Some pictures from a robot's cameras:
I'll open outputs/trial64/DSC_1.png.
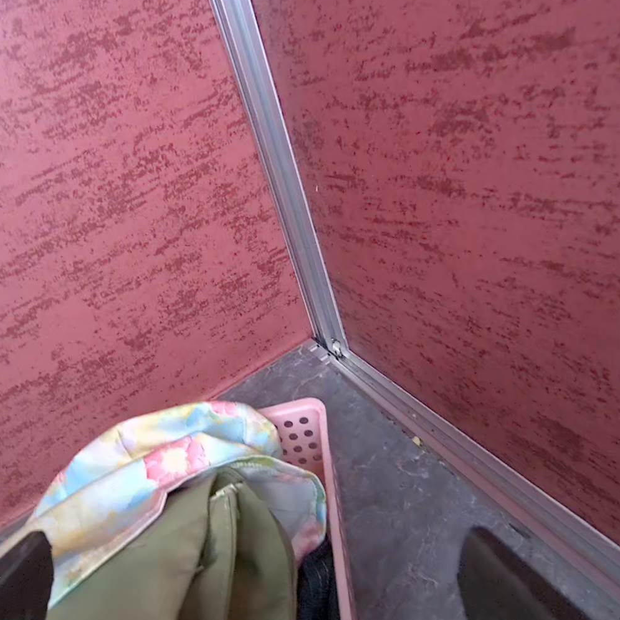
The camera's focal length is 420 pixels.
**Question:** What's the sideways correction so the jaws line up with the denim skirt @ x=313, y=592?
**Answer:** Around 1.5 in to the right.

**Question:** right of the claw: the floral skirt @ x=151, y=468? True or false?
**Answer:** False.

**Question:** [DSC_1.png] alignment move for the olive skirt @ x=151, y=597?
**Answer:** Move 1.9 in to the left and 4.7 in down.

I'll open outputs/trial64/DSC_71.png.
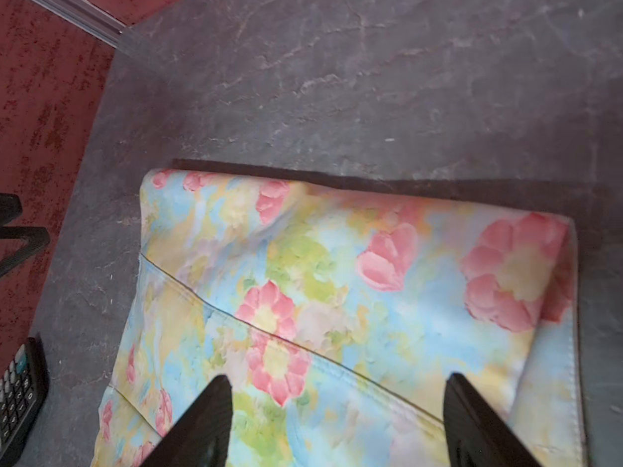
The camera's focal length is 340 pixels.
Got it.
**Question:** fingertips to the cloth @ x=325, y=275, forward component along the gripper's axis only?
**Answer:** 3.7 in more.

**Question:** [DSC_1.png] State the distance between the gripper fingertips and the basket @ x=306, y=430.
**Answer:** I'd put it at 11.5 in.

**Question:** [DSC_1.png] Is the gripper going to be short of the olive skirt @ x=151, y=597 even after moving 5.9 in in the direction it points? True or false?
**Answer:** False.

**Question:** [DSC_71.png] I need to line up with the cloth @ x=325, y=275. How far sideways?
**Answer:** 0.2 in to the left.

